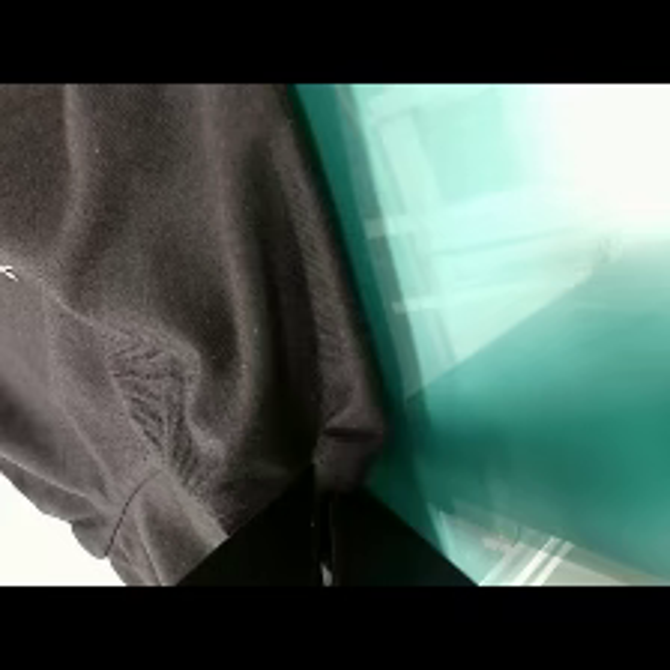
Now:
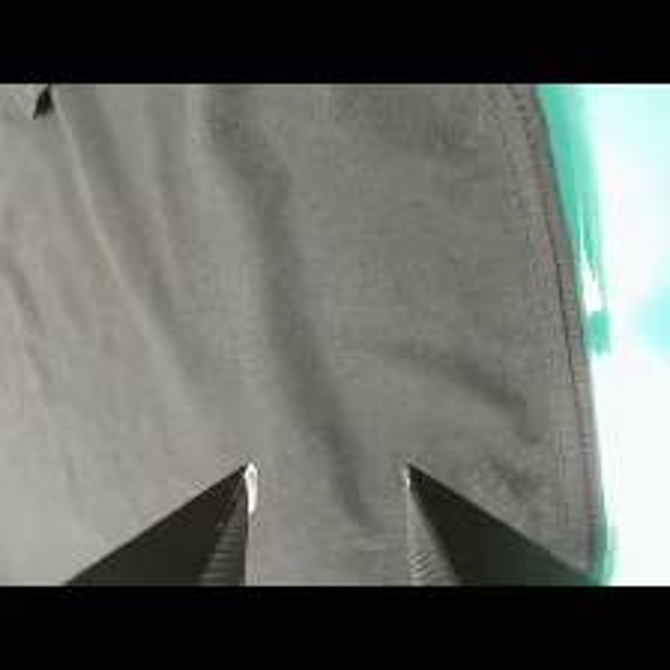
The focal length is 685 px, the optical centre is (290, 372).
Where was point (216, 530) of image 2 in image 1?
on the gripper
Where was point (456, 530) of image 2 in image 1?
on the gripper
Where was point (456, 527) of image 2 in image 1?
on the gripper
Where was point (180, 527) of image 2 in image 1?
on the gripper
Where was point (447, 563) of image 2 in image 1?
on the gripper
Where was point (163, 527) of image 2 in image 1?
on the gripper
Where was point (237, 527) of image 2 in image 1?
on the gripper
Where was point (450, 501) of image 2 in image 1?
on the gripper
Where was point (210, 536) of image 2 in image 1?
on the gripper
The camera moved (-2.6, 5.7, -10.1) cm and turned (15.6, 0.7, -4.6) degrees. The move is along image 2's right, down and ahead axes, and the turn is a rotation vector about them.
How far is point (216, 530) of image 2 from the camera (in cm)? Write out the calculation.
Match in image 1: it moves with the camera, so can't triangulate
Estimated depth ≈ 13.1 cm
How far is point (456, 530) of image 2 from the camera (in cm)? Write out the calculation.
Match in image 1: it moves with the camera, so can't triangulate
Estimated depth ≈ 12.5 cm
